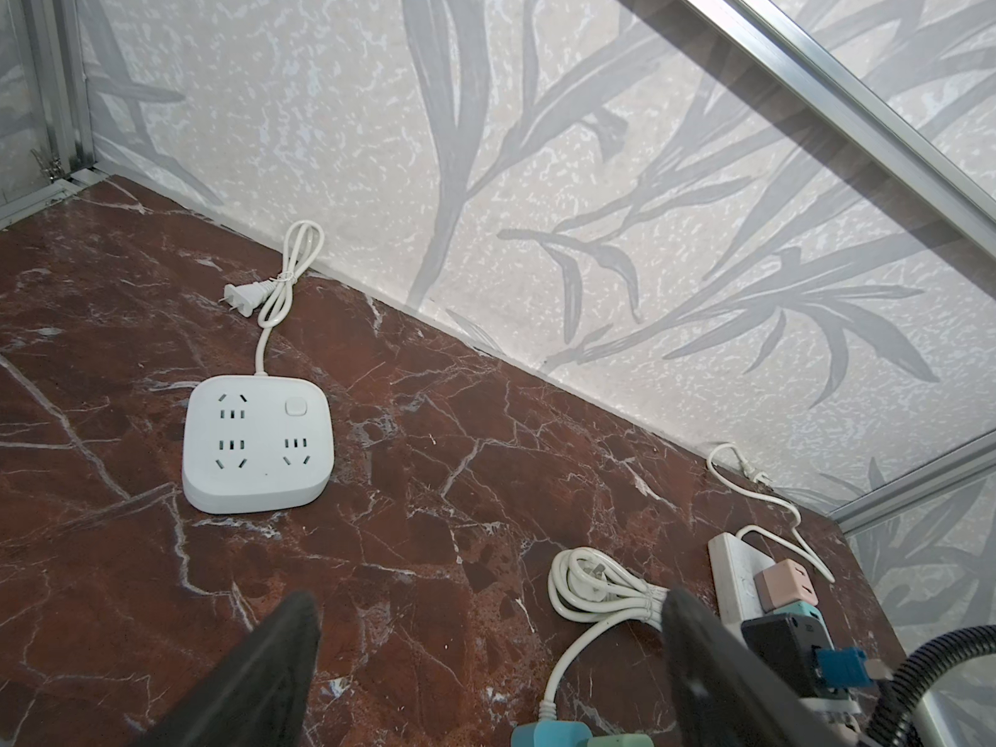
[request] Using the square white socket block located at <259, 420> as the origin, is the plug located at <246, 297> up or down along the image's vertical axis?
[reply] up
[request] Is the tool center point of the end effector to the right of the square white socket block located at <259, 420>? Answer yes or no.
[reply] yes
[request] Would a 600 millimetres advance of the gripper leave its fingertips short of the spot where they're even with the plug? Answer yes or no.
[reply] no
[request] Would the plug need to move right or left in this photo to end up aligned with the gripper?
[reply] right
